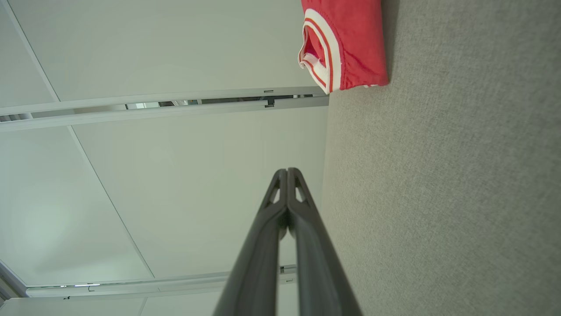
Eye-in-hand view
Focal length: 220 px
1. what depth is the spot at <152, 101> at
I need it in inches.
30.7
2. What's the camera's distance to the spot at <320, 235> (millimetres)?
67
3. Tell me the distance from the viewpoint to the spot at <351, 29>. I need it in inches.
8.5
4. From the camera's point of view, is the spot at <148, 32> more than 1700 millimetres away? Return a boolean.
False
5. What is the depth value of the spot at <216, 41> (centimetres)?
71.8
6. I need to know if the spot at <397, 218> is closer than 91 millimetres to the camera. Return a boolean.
False
